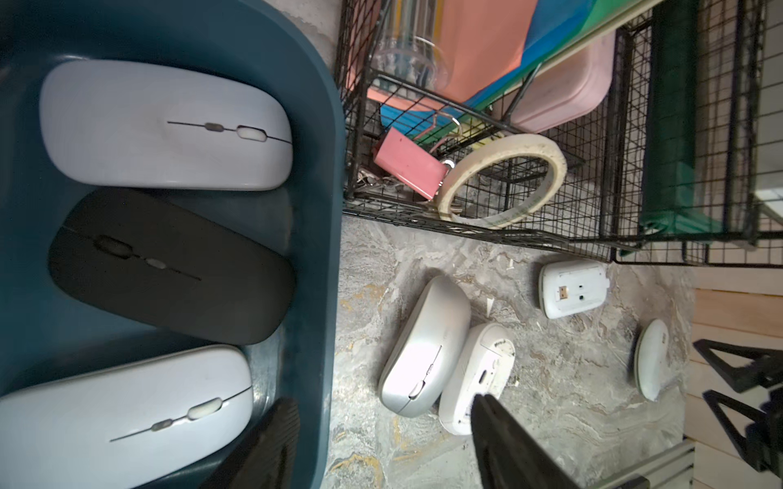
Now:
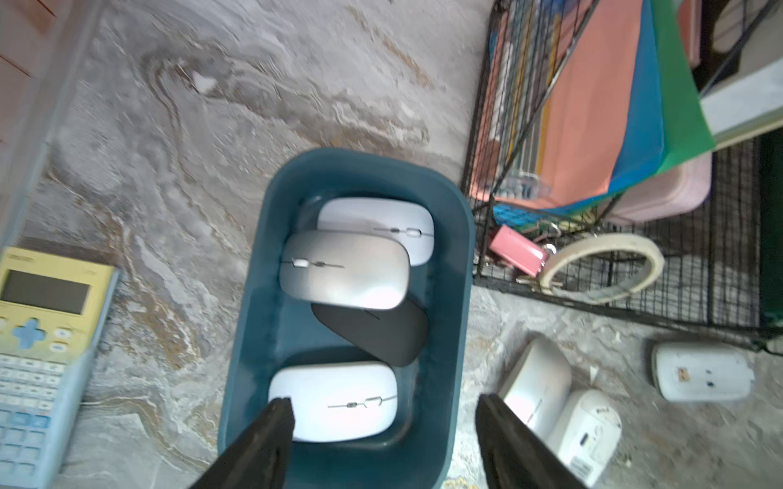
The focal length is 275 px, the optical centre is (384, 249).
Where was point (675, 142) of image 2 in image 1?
out of view
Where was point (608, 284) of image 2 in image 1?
[505, 208]
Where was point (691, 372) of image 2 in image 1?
[568, 289]
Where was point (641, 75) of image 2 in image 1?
out of view
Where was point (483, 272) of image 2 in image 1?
[371, 197]
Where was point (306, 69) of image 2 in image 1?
out of view
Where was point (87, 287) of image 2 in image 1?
out of view
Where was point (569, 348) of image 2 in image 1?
[468, 282]
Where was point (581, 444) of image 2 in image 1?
[480, 381]
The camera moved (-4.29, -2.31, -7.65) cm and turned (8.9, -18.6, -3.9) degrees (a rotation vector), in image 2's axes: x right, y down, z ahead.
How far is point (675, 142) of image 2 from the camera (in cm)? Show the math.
In image 1: out of view, so can't triangulate
Depth by eye ≈ 17.1 cm
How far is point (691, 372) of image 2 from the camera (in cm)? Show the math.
In image 1: (568, 289)
Lens distortion: small, but non-square pixels can throw off triangulation
Depth by eye ≈ 28.0 cm
